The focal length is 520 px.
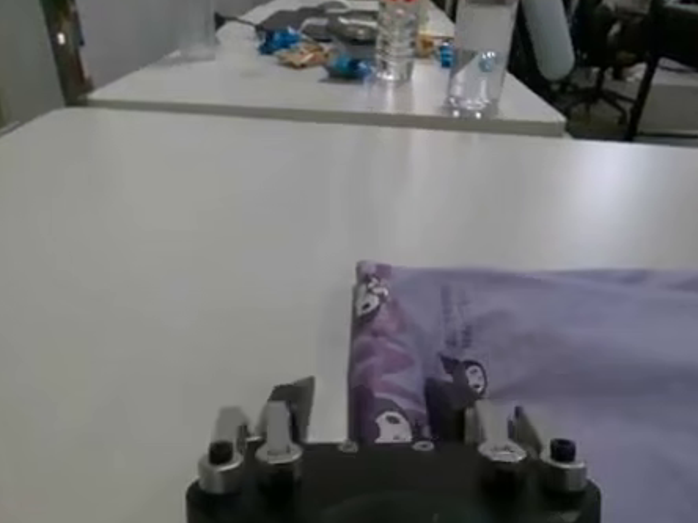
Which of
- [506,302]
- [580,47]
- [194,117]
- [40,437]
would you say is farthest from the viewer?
[580,47]

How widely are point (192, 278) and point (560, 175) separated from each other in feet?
1.121

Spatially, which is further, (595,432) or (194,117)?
(194,117)

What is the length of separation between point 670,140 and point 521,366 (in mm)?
3535

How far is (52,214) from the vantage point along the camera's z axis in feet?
1.220

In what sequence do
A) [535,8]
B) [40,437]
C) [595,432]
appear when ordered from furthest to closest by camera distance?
1. [535,8]
2. [595,432]
3. [40,437]

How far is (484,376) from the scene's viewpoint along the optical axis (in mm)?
261

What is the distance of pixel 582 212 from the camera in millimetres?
411

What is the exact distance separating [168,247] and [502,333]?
21.5 centimetres

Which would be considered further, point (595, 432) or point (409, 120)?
point (409, 120)

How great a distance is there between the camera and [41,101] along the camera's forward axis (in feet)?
2.461

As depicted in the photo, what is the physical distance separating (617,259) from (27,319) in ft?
1.182

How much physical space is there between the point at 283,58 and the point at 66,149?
456 mm

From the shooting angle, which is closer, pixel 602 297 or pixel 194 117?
pixel 602 297

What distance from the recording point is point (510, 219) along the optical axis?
1.295 ft

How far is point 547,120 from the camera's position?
2.054 ft

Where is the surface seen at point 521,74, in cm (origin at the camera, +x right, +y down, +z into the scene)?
(76.5, -83.0, 232.0)

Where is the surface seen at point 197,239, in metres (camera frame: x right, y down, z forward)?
(-0.103, -0.015, 0.350)

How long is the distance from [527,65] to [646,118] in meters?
1.743

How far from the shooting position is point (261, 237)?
1.168 feet

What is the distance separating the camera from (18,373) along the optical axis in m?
0.237

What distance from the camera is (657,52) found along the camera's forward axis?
266.7 centimetres

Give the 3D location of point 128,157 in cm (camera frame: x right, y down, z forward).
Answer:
(-20.1, -9.4, 46.8)
